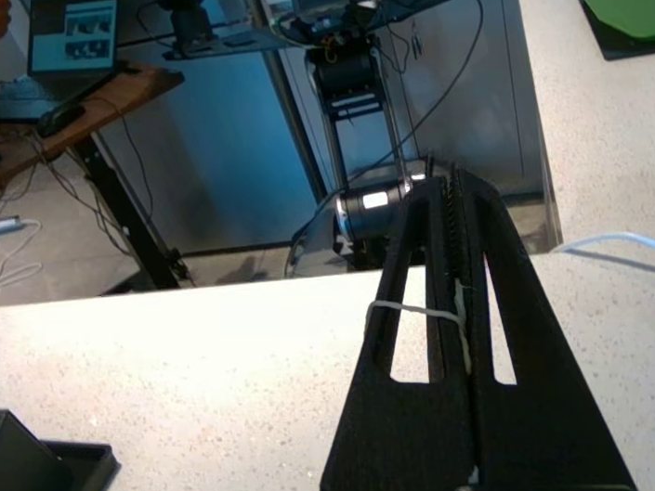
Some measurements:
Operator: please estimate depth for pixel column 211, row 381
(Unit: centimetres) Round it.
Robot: 53 centimetres
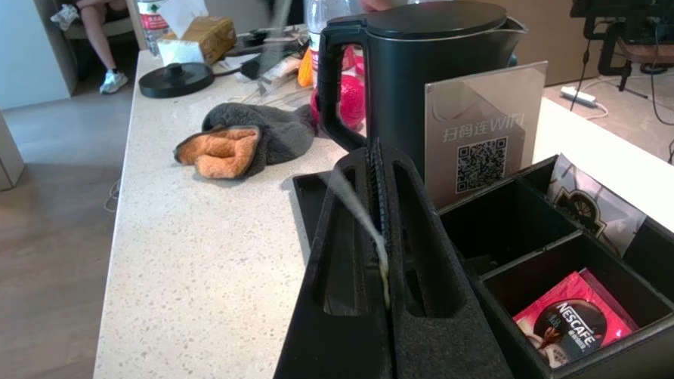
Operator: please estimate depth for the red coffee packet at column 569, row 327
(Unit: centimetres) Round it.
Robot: 30 centimetres
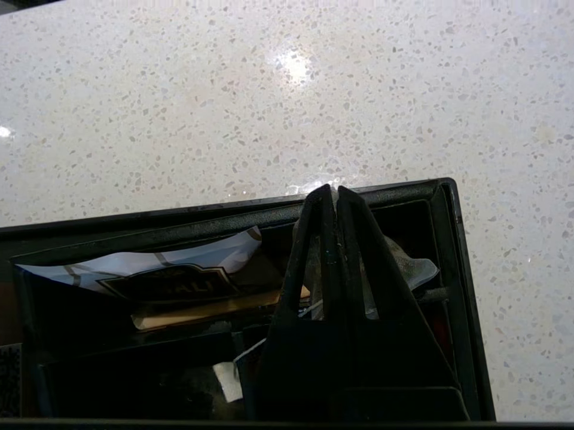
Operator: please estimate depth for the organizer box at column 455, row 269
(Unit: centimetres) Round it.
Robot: 13 centimetres
